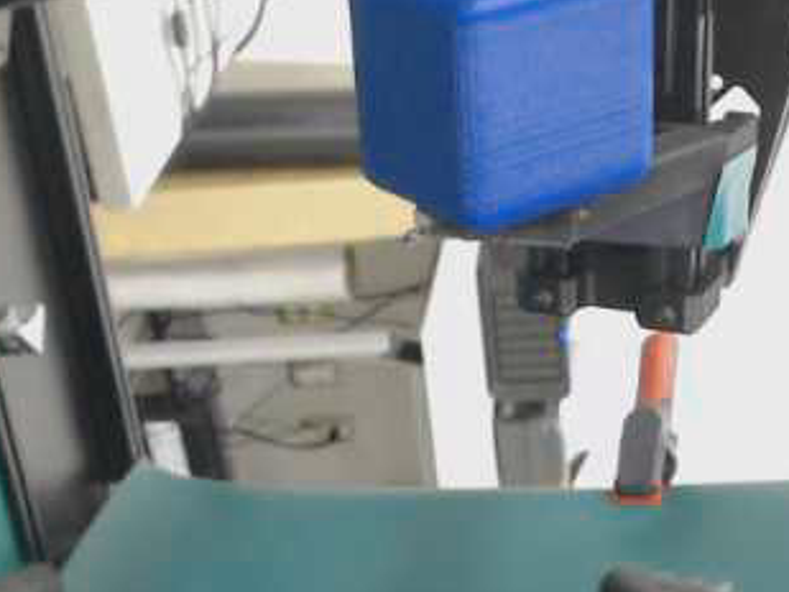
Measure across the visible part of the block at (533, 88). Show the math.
True size ≈ 5.1 cm
Opposite edges: (358, 104), (656, 77)
Size in pixels = sqrt((656 - 358)^2 + (104 - 77)^2) = 299 px
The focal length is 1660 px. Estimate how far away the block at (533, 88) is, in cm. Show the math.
Distance = focal length * true size / size in pixels = 1660 * 5.1 / 299 = 28.3 cm
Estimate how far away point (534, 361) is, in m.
2.034
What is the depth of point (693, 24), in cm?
32.9
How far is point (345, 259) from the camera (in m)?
1.849
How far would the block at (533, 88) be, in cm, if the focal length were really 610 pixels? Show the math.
Distance = focal length * true size / size in pixels = 610 * 5.1 / 299 = 10.4 cm
